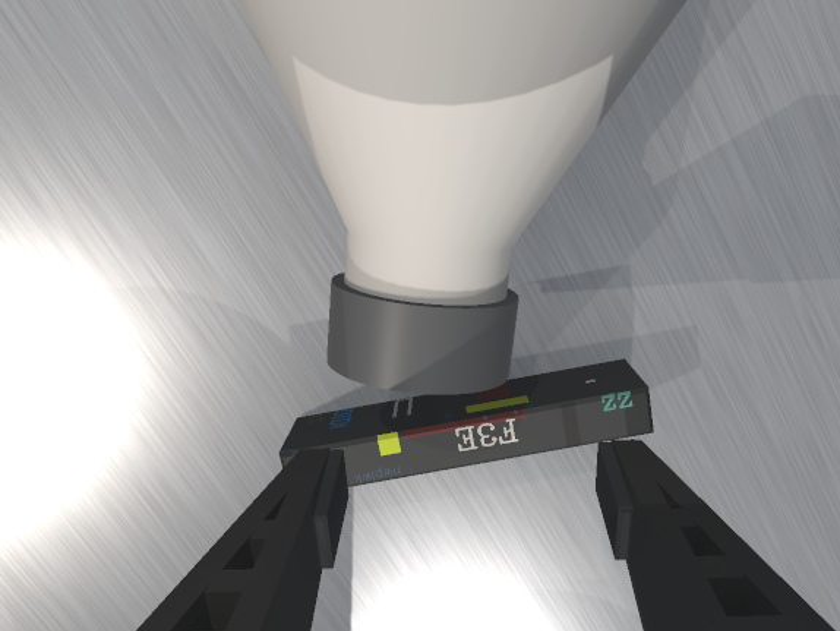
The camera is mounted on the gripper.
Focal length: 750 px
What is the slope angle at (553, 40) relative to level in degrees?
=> 39
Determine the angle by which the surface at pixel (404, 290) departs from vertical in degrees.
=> 77
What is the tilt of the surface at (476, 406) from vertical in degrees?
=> 0
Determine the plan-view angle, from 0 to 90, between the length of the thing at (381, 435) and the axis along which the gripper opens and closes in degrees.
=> 8
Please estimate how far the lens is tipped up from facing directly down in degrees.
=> 13
